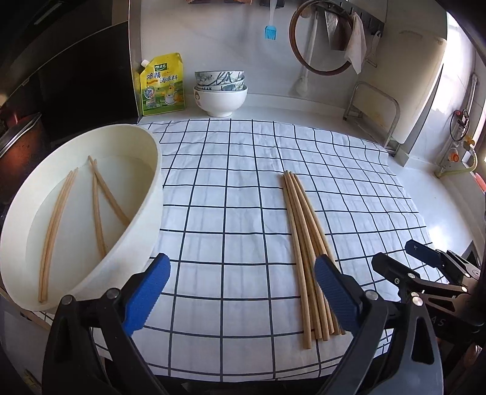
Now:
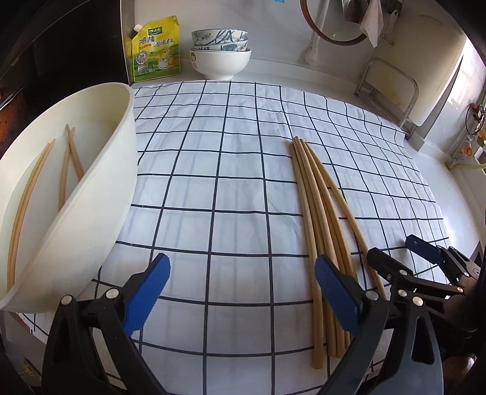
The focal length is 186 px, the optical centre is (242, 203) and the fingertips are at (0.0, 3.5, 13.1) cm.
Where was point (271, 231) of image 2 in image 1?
[267, 246]
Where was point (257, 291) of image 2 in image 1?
[259, 289]
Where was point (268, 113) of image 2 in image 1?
[264, 149]
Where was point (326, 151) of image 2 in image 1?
[312, 180]
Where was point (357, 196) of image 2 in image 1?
[337, 216]
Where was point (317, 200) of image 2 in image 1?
[302, 222]
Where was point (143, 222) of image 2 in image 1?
[170, 242]
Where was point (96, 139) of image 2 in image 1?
[120, 172]
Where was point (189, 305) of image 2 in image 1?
[208, 301]
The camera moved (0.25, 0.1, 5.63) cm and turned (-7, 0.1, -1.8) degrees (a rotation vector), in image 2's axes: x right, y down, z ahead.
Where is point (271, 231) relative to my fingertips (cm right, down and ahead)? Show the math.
In image 1: (267, 246)
Lens distortion: small
Without the rotation = (267, 246) rotated by (7, -0.1, 1.8) degrees = (265, 223)
Shift in y = 223 - 231 = -8 px, too small to triangulate
Estimated depth ≈ 15.4 cm
Right of the camera = (x - centre x) × depth / focal length = (271 - 242) × 15.4 / 186 = 2.4 cm
Down from the camera = (y - centre y) × depth / focal length = (231 - 203) × 15.4 / 186 = 2.3 cm
Offset = (right, down, depth) - fingertips = (2.4, 2.3, 15.4) - (0.0, 3.5, 13.1) = (2.4, -1.2, 2.3) cm
Would the fingertips close on that exact spot? no
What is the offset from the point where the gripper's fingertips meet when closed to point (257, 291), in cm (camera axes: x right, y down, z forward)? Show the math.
In image 1: (259, 289)
Lens distortion: too large to triangulate
Estimated depth ≈ 12.5 cm
Right of the camera ≈ 1.1 cm
Down from the camera ≈ 6.4 cm
Offset = (right, down, depth) - fingertips = (1.1, 6.4, 12.5) - (0.0, 3.5, 13.1) = (1.1, 2.9, -0.6) cm
Would the fingertips close on that exact spot? no
